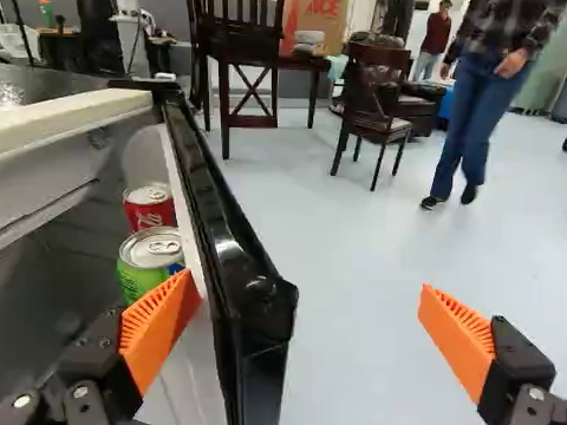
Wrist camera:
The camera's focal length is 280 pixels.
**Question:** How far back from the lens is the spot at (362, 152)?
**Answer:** 2.735 meters

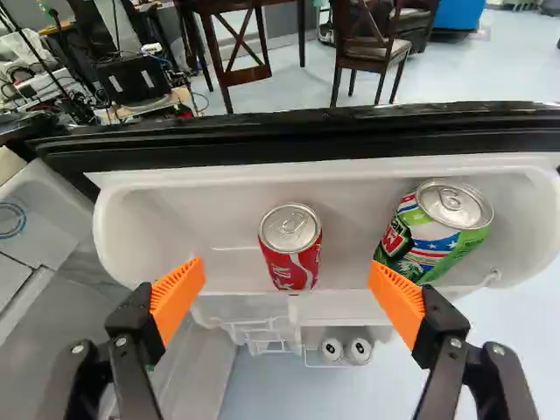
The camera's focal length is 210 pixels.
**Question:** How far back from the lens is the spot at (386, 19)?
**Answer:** 1.868 meters

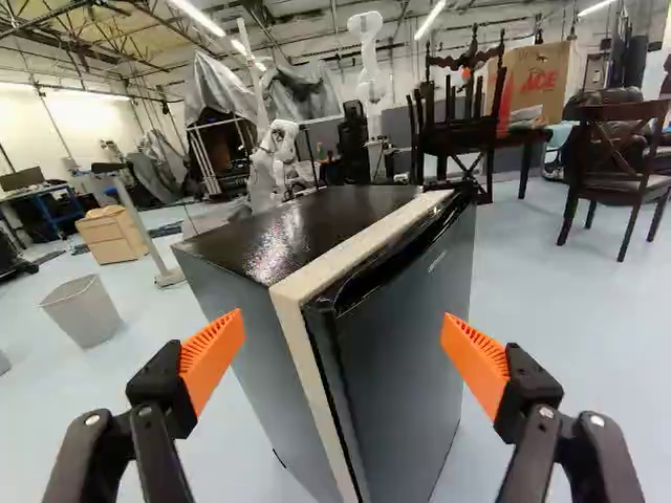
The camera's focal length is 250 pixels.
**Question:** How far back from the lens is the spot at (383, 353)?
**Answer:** 0.314 meters

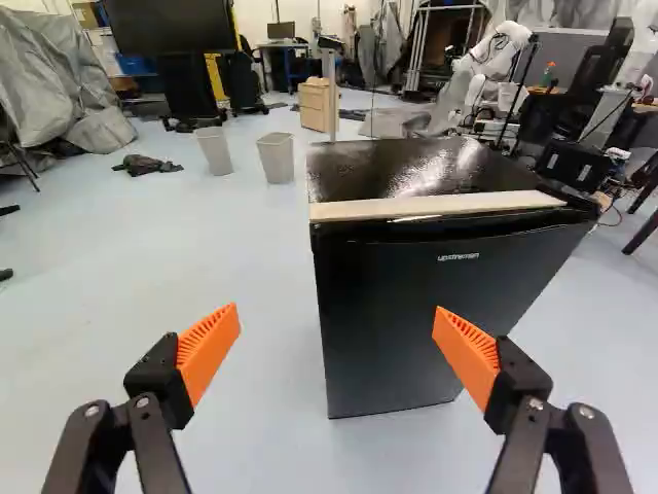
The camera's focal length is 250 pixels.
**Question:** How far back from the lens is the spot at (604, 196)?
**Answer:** 1.313 meters

